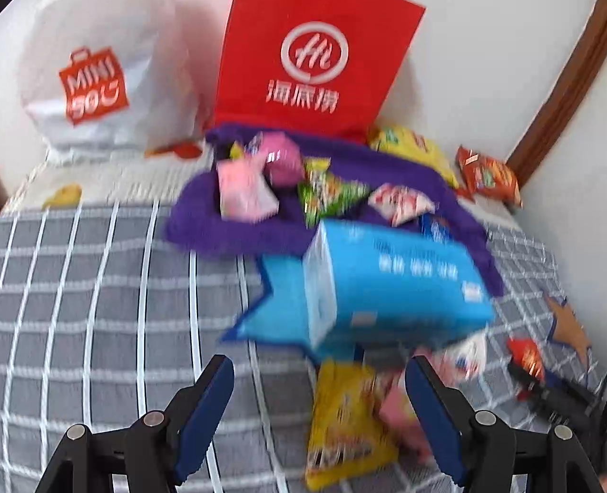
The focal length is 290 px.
Input: Which one is deeper in the image, the spot at (515, 111) or the spot at (171, 113)?
Output: The spot at (515, 111)
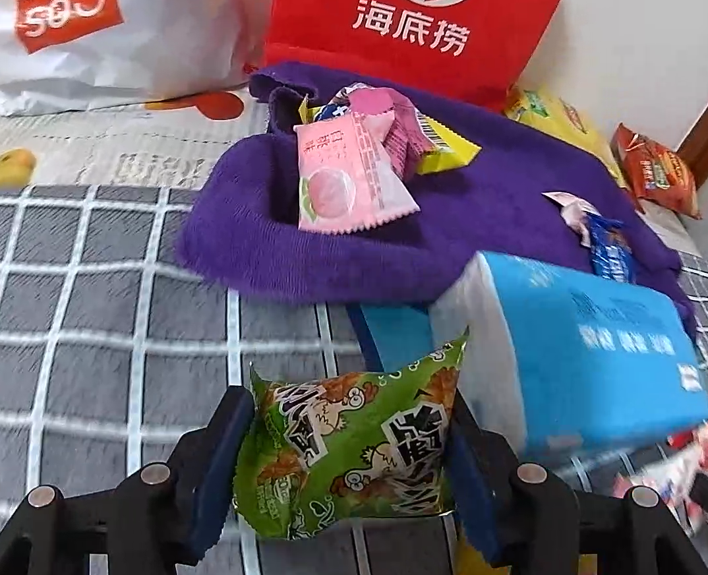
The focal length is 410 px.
Input: Which one is deeper in the image, the spot at (314, 470) or the spot at (159, 293)?
Output: The spot at (159, 293)
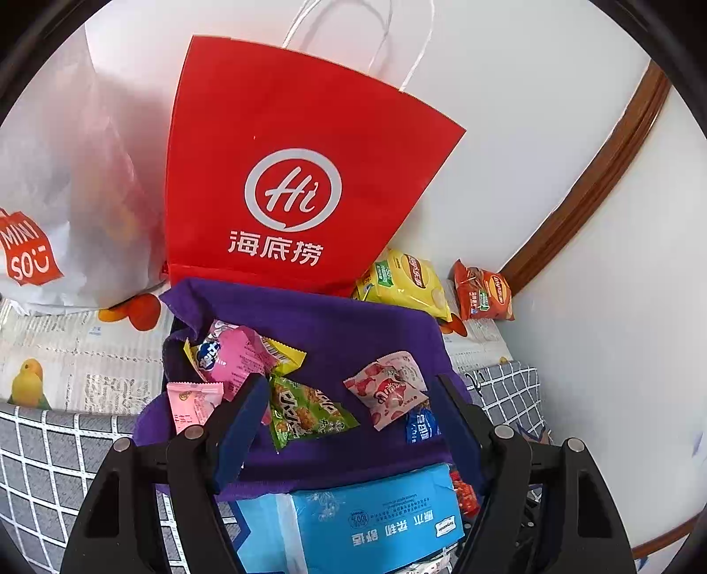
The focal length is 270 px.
Input: Which one is deeper in the image, the spot at (264, 339) or the spot at (524, 416)?
Output: The spot at (524, 416)
